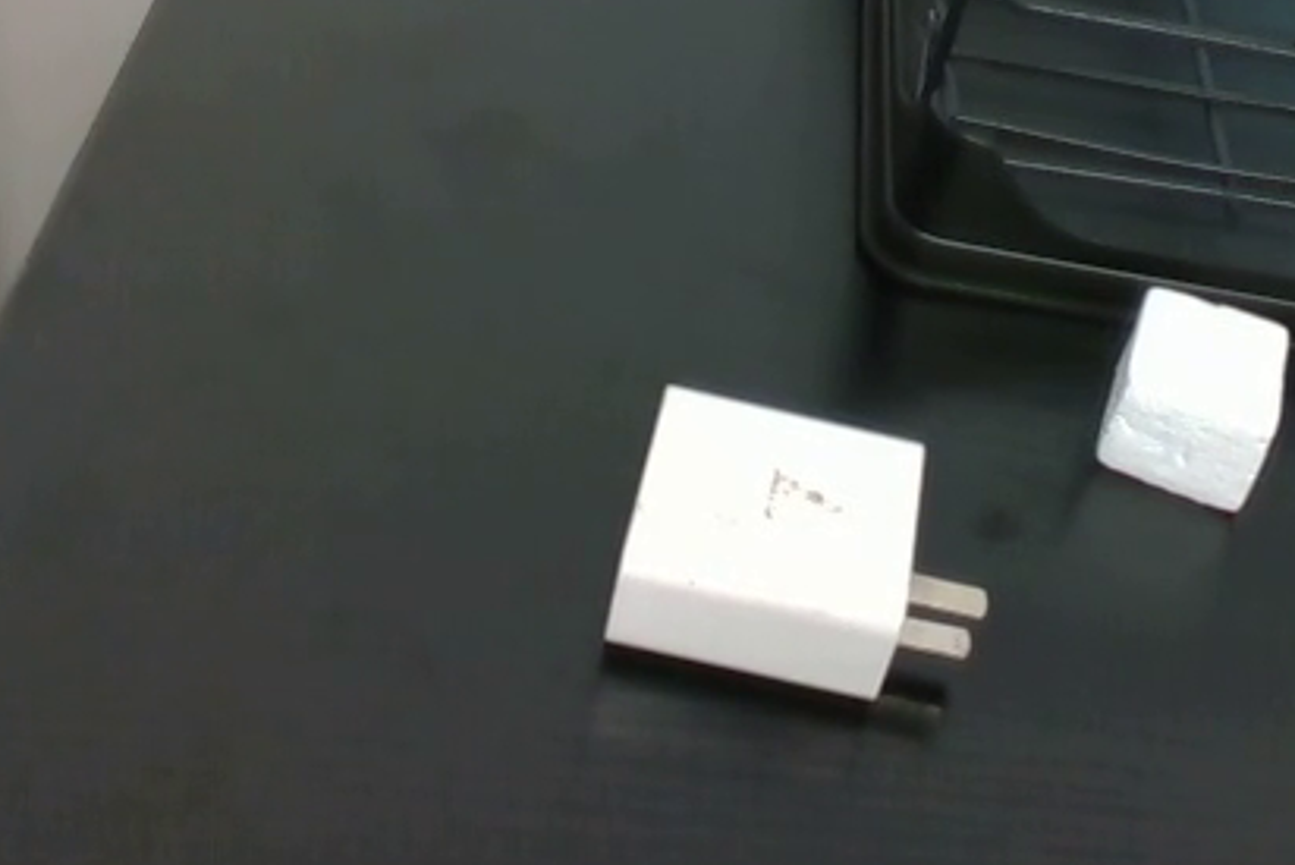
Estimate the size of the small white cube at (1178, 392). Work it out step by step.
Physical span ≈ 3.9 cm
Edges: (1116, 372), (1277, 426)
Span in the image = sqrt((1277 - 1116)^2 + (426 - 372)^2) = 170 px
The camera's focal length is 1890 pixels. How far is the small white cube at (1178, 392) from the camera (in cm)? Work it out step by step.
Distance = focal length * physical span / span in the image = 1890 * 3.9 / 170 = 43.4 cm
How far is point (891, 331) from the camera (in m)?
0.472
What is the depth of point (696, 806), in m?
0.357
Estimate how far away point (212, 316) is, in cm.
42.7
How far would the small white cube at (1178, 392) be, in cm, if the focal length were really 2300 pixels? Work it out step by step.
Distance = focal length * physical span / span in the image = 2300 * 3.9 / 170 = 52.8 cm
